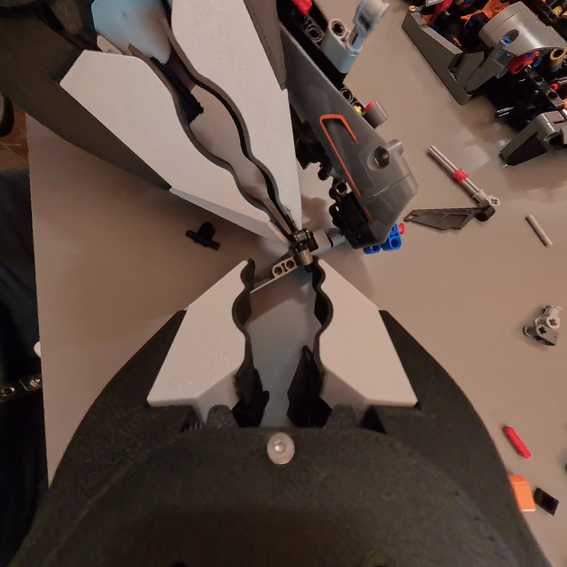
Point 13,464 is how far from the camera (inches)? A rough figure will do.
6 in
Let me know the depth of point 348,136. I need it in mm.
101 mm
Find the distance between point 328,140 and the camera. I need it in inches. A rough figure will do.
4 in
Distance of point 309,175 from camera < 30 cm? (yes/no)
yes
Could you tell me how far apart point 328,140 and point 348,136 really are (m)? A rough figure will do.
0.01 m
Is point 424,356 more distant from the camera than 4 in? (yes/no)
no
